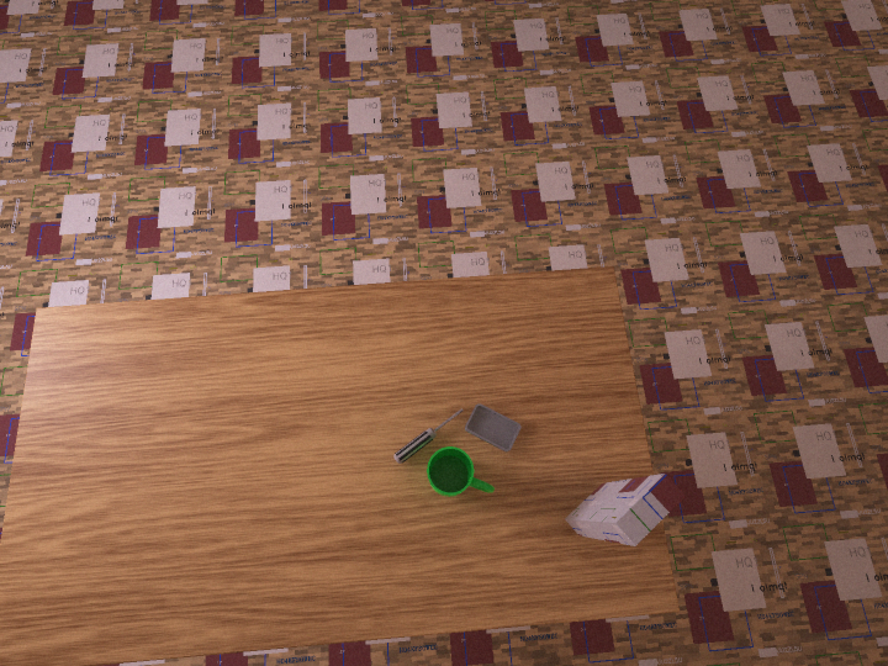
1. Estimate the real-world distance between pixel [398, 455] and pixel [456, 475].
9.7 centimetres
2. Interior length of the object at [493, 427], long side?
7.5 centimetres
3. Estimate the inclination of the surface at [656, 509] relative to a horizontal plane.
0 deg
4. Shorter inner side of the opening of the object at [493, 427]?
4.3 centimetres
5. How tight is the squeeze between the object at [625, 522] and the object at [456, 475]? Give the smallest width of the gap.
12.0 centimetres
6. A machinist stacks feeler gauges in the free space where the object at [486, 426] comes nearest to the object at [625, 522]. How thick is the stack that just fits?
13.2 centimetres
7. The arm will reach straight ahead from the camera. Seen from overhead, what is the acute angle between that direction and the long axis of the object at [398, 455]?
52 deg
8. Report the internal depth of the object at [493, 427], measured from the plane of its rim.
0.8 centimetres
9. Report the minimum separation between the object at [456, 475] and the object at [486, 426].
4.1 centimetres
